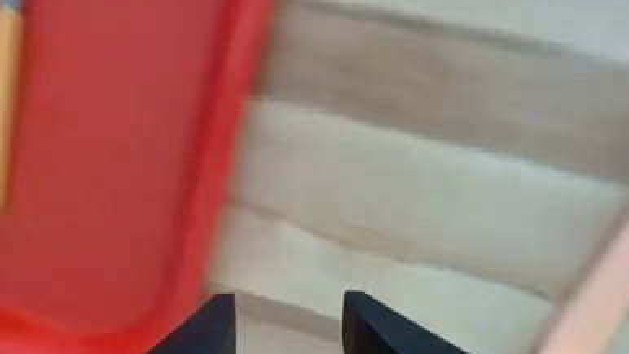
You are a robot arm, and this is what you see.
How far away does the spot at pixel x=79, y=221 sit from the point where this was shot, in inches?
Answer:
Roughly 9.8 inches
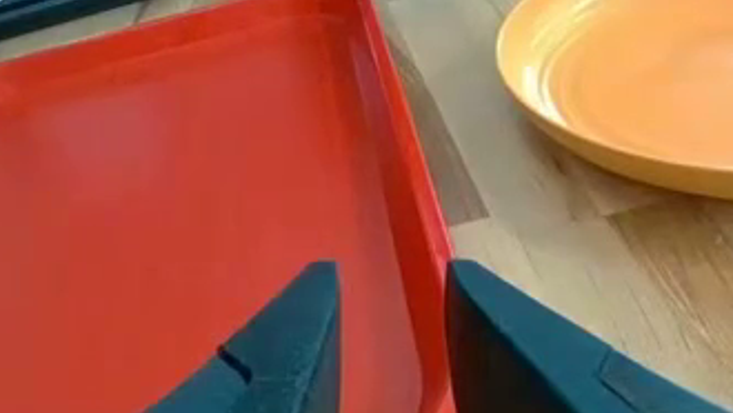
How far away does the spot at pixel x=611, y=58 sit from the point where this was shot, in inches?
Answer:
Roughly 16.1 inches
